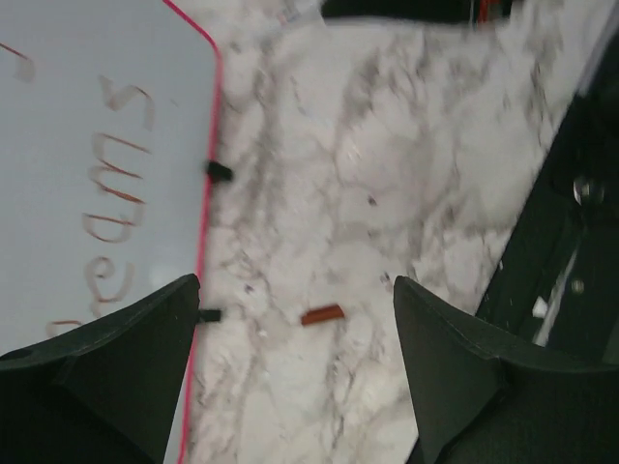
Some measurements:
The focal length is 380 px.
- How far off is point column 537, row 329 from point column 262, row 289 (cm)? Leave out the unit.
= 27.3
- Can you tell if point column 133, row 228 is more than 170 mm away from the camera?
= yes
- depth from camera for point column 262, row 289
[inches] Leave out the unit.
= 14.9
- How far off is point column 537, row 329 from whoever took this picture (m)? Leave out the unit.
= 0.368
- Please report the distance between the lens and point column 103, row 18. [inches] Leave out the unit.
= 10.8
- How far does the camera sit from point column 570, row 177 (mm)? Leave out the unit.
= 385
